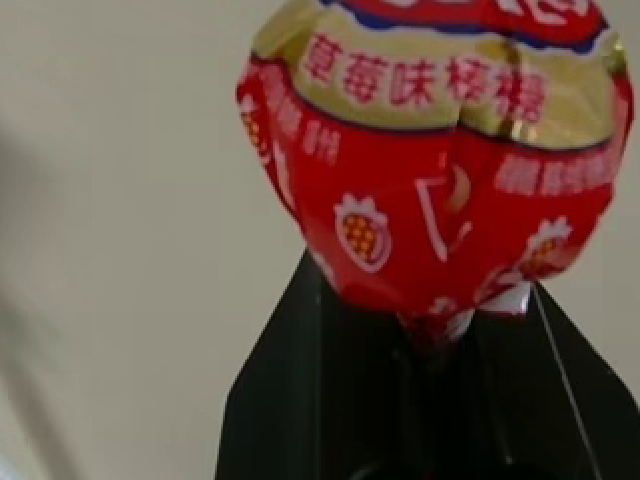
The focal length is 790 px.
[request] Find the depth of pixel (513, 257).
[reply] 0.062 m.
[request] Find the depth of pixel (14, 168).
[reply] 0.151 m.
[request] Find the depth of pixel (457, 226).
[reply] 0.060 m.
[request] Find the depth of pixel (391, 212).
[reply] 0.061 m.
